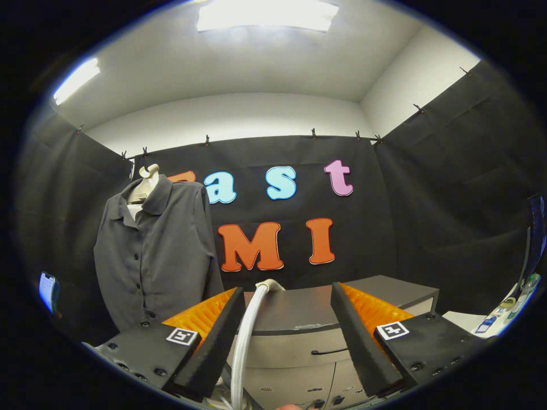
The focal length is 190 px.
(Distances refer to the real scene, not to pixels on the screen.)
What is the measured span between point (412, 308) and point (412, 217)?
40.52 inches

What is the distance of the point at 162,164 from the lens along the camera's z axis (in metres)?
1.349

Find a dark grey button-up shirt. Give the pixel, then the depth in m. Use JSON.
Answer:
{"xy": [155, 256], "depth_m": 0.425}

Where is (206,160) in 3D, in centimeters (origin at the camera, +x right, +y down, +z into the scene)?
(-52.0, -39.8, 134.5)

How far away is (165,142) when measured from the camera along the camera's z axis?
1778 mm

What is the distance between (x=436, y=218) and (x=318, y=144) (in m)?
1.105

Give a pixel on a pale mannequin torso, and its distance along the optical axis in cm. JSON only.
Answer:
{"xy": [147, 182], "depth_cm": 54.9}

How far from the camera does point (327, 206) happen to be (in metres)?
1.251

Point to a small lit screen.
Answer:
[47, 290]

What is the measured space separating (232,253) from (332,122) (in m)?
2.093

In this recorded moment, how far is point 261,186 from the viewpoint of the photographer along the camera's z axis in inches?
50.37

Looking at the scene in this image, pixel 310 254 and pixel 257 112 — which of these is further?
pixel 257 112

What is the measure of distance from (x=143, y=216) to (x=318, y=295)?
0.612m

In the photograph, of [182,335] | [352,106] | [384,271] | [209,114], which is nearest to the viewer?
[182,335]

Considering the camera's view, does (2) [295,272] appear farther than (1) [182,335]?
Yes

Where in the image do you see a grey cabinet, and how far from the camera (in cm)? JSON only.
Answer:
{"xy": [292, 341], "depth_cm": 30.5}

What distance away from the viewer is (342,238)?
1.188 m

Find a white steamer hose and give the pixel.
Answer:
(247, 336)

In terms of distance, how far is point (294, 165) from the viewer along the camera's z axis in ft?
4.412

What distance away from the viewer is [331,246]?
46.14 inches

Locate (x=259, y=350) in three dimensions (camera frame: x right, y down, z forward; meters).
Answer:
(-0.039, 0.354, 0.278)

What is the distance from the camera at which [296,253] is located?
115.9cm
